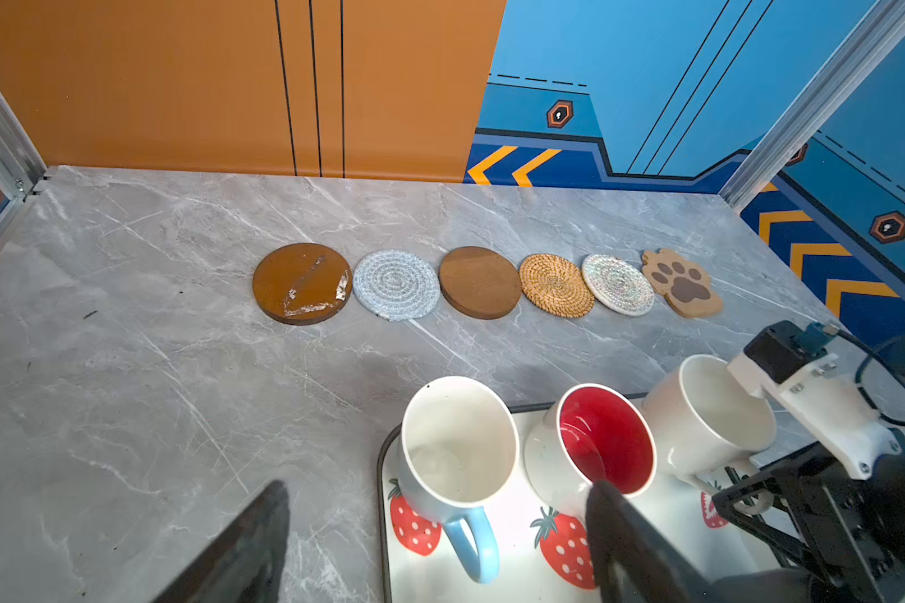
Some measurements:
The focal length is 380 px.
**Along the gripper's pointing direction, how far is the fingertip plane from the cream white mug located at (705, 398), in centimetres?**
~21.6 centimetres

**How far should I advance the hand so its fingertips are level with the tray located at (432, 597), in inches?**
~3.8 inches

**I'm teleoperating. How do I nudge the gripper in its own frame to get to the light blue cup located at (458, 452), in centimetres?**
right: 2.0 centimetres; down: 18.8 centimetres; forward: 18.0 centimetres

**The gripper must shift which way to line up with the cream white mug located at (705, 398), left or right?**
right

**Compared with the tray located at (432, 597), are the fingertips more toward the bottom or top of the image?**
top

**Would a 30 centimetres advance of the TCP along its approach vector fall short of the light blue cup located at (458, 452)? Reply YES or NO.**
NO

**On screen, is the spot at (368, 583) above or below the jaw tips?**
below

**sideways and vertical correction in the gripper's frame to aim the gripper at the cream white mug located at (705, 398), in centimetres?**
right: 26.0 centimetres; down: 16.5 centimetres

